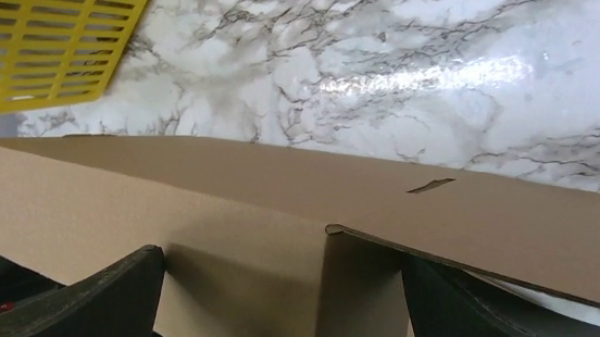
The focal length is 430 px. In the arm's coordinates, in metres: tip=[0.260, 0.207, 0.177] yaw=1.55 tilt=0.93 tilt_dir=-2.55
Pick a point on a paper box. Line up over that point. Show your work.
Paper box: pixel (282, 241)
Going straight down, the gripper lands at: (281, 252)
Gap right in the picture ≈ 0.018 m
Gap up in the picture ≈ 0.011 m
Picture right, in the arm's axes = (cos(yaw), sin(yaw)) = (cos(1.55), sin(1.55)) = (0.021, 1.000)
Picture up, in the arm's axes = (-sin(yaw), cos(yaw)) = (-1.000, 0.021)
Move = gap right * picture right + gap up * picture up = 0.018 * (0.021, 1.000) + 0.011 * (-1.000, 0.021) = (-0.011, 0.018) m
Goal = tip + move = (0.260, 0.207) + (-0.011, 0.018) = (0.249, 0.225) m
Distance to move = sqrt((-0.011)^2 + 0.018^2) = 0.021 m
Lined up to begin with (within 0.02 m)? 0.021 >= 0.02, so no
